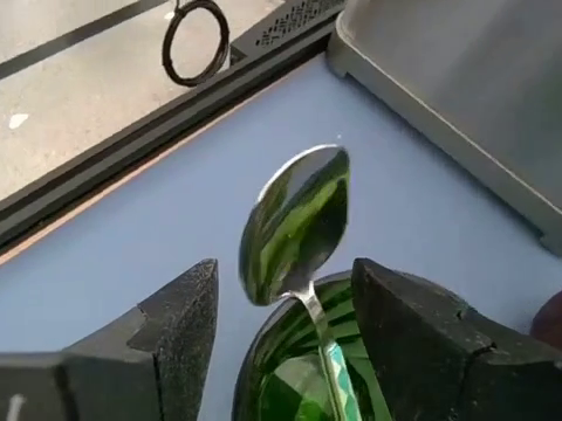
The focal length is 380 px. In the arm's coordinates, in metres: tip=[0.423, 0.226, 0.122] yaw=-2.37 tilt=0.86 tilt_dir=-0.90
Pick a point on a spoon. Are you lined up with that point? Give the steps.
Spoon: at (295, 227)
Spot straight below the gripper: (250, 353)
Offset right in the image ≈ 0.001 m
Offset up in the image ≈ 0.013 m
Image right, in the arm's axes = (cos(yaw), sin(yaw)) = (cos(-2.37), sin(-2.37)) = (-0.717, -0.697)
Image up, in the arm's axes = (-sin(yaw), cos(yaw)) = (0.697, -0.717)
Move = offset right × image right + offset up × image up = 0.001 × (-0.717, -0.697) + 0.013 × (0.697, -0.717) = (0.008, -0.010) m
Goal = tip + move = (0.423, 0.226) + (0.008, -0.010) = (0.431, 0.216) m
Length of the move = √(0.008² + (-0.010)²) = 0.013 m
Lined up (within 0.02 m)? 0.013 < 0.02, so yes
